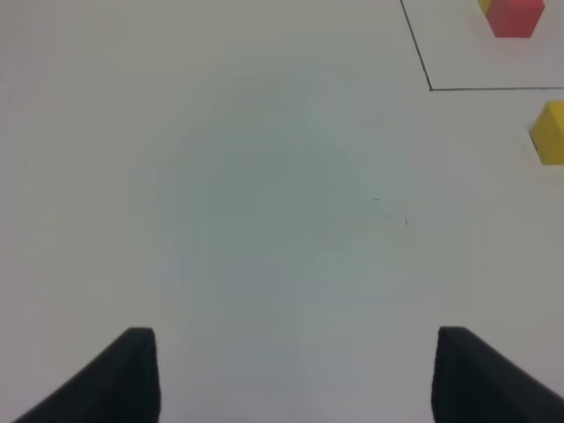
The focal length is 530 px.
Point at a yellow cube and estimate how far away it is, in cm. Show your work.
Location: (551, 132)
Edges: (546, 103), (546, 165)
Apparent size = 165 - 103 = 62 px
True size: about 5.2 cm
Distance = focal length * true size / apparent size = 530 * 5.2 / 62 = 44.5 cm
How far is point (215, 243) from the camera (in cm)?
40.2
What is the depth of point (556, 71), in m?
0.530
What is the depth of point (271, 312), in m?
0.372
